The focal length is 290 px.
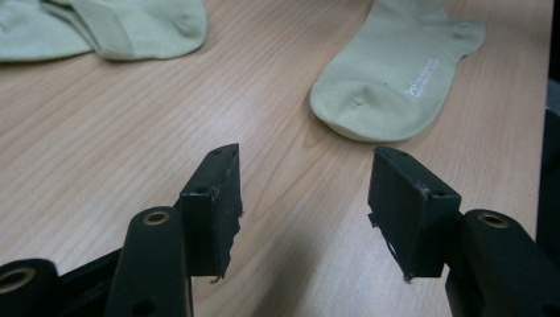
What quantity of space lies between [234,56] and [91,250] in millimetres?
136

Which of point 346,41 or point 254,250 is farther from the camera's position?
point 346,41

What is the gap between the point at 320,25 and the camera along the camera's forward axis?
0.22 meters

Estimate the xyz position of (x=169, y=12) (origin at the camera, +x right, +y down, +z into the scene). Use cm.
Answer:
(-7.3, -9.7, 18.9)

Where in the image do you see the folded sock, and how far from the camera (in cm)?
[112, 25], 17.3 cm

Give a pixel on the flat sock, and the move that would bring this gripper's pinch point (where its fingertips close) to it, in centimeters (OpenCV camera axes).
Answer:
[396,73], offset (7.2, -6.7, 8.5)

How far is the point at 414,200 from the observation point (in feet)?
0.24

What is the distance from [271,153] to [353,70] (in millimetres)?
87

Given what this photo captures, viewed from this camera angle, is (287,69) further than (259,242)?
Yes

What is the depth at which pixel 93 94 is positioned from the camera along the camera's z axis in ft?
0.51

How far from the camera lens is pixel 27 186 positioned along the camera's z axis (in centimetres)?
12.5

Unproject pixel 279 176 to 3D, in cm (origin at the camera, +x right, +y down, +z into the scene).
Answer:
(0.0, 0.9, 14.6)

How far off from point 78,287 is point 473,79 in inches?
10.12

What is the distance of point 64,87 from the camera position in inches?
6.16

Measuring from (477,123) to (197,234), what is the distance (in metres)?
0.20

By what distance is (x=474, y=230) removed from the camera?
6.3 cm

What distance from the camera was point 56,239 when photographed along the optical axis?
0.12 metres

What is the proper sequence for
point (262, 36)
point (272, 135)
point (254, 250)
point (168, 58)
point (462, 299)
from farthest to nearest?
point (262, 36)
point (168, 58)
point (272, 135)
point (254, 250)
point (462, 299)

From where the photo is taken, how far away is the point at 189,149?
0.15 m
